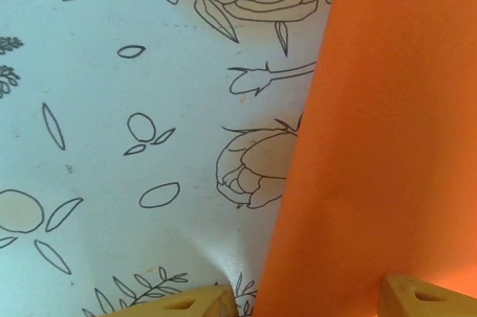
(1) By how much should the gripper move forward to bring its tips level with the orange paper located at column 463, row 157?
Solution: 0.008 m
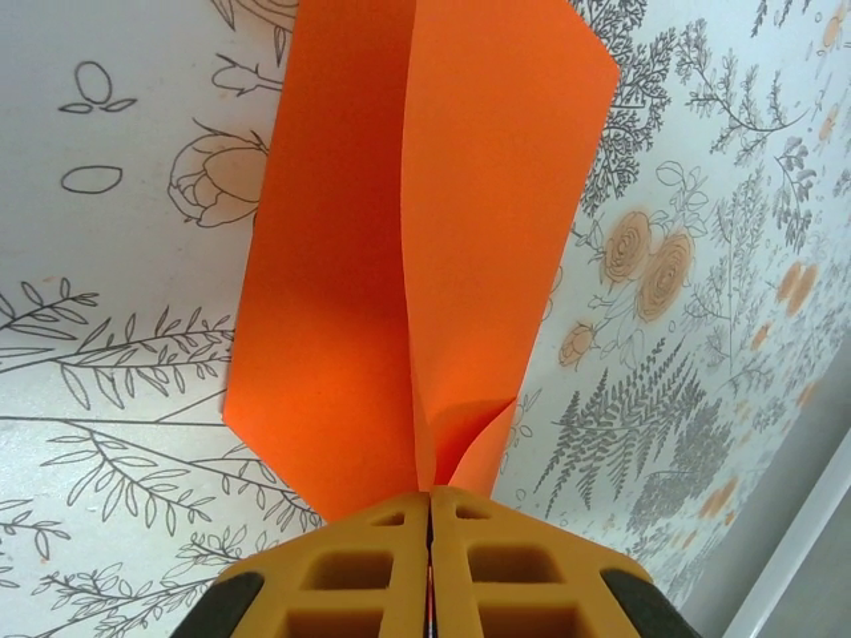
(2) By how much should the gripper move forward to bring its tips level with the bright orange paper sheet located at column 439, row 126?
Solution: 0.044 m
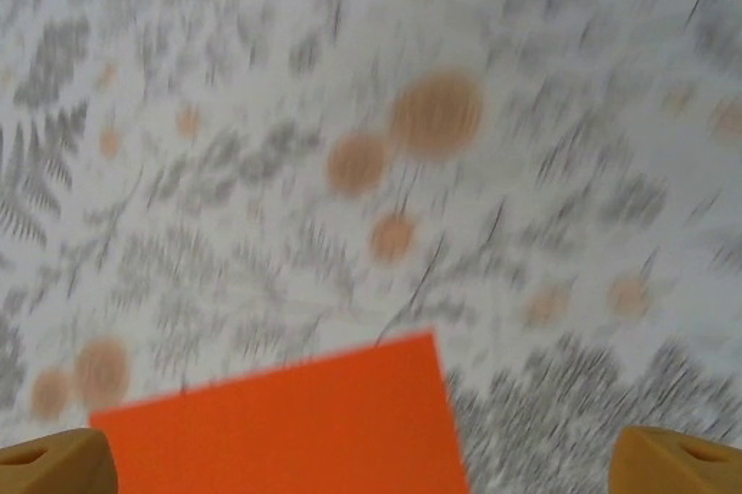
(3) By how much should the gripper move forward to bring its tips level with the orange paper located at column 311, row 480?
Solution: 0.102 m
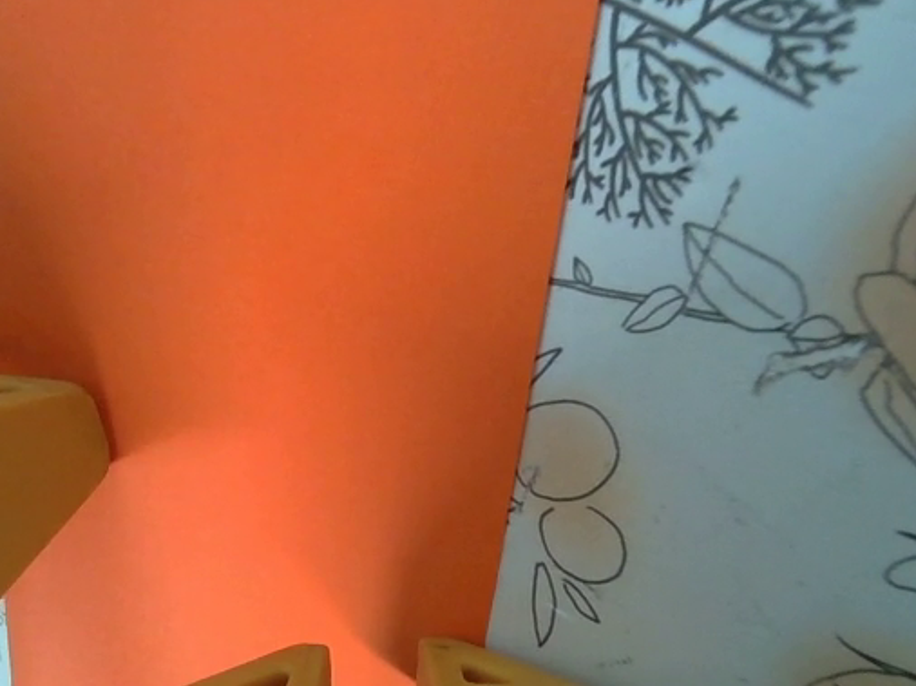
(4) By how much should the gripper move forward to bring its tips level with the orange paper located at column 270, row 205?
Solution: 0.025 m
